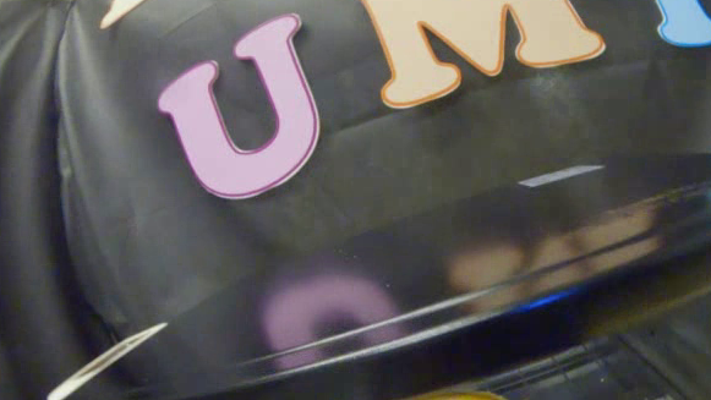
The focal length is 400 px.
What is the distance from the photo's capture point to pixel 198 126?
63.0cm

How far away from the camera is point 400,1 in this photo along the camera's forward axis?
0.526 meters

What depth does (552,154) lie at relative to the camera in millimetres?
515

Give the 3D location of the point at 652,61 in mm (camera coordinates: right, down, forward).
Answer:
(423, -281, 464)

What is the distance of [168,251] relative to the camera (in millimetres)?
673

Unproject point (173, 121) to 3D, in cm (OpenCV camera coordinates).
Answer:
(-32.5, -17.0, 64.3)

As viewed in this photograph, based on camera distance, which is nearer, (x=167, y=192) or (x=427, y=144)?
(x=427, y=144)

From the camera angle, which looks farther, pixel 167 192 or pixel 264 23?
pixel 167 192

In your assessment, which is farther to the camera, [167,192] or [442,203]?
[167,192]

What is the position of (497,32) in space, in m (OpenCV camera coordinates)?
(0.178, -0.286, 0.506)

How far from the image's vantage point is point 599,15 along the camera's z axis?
18.56 inches

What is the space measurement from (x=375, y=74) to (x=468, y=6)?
17.7 cm

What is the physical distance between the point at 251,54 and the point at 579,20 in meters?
0.492

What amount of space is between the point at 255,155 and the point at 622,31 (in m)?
0.598

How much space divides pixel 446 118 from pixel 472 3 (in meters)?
0.211

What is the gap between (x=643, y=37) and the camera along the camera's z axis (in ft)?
1.513

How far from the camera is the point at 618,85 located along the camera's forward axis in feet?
1.581

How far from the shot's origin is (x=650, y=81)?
470 mm

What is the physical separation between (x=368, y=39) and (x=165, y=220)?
1.543 ft

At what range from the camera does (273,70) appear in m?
0.584

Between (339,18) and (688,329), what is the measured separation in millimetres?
600
